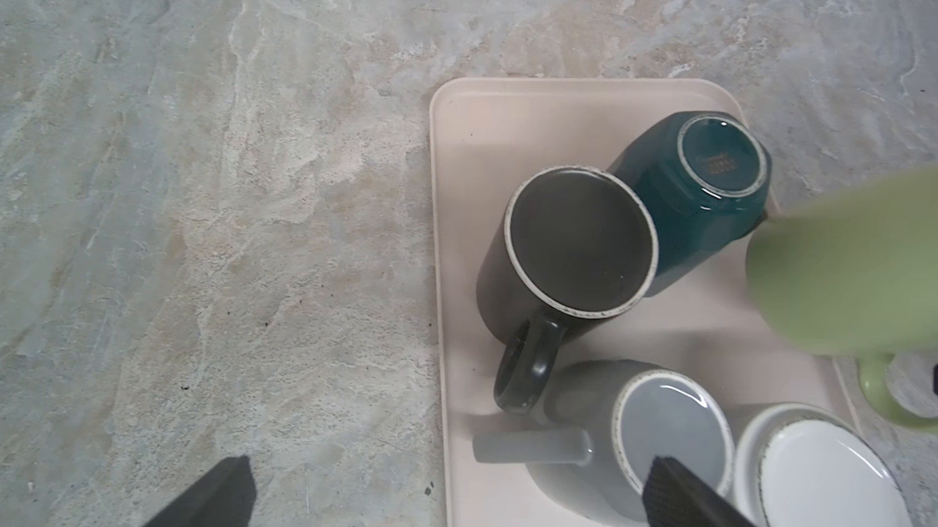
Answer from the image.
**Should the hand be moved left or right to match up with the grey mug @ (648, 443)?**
From what I can see, right.

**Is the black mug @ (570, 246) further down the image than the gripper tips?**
No.

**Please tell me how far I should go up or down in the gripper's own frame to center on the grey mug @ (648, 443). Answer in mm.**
For the arm to point straight at the grey mug @ (648, 443), its up/down shift in gripper coordinates is 62 millimeters down.

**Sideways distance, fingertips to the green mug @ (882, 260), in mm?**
From here, 201 millimeters right.

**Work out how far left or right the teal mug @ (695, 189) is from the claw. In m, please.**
0.119 meters right to line up with the teal mug @ (695, 189).

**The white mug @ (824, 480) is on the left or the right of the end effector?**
I'm going with right.

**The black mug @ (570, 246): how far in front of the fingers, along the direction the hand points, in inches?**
That'd be 4.6 inches.

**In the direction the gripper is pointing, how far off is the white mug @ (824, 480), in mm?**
That'd be 58 millimeters.

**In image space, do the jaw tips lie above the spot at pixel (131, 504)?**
Yes.

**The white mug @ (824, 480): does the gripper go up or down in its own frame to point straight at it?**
For pointing at the white mug @ (824, 480), the required vertical shift in the tool frame is down.

